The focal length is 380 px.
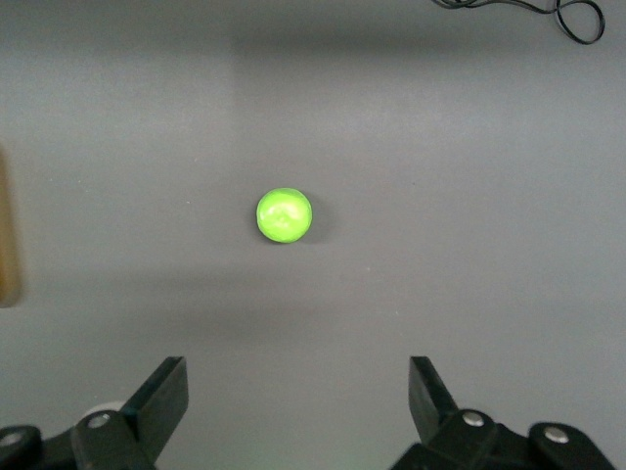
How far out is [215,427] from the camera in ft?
2.12

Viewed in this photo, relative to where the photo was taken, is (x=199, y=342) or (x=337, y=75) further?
(x=199, y=342)

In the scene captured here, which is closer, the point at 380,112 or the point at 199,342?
the point at 380,112

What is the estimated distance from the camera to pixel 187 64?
53.4cm

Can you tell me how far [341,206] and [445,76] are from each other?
0.23 metres

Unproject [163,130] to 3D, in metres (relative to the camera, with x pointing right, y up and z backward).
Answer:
(-0.222, 0.155, -0.552)

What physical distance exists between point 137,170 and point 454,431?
57.3 centimetres

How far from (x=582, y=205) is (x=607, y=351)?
251 mm

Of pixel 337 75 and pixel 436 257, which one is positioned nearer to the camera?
pixel 337 75

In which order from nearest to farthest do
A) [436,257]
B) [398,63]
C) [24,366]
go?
[398,63], [436,257], [24,366]

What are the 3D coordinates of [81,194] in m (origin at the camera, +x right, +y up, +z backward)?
(-0.355, 0.064, -0.570)

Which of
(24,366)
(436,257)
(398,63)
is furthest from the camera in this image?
(24,366)

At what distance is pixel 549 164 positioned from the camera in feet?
1.83

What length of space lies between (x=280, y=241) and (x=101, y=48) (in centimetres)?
37.2

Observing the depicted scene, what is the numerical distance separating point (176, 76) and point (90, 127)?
0.490 feet

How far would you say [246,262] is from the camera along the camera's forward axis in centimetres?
59.0

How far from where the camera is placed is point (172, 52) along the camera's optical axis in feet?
1.74

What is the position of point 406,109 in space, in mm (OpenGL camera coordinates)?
(131, 183, -545)

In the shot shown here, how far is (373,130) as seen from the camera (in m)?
0.55

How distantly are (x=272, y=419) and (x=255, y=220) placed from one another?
34.3 cm

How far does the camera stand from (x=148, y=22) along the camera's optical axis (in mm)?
523

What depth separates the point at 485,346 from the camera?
0.61 metres

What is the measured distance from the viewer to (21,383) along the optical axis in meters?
0.63
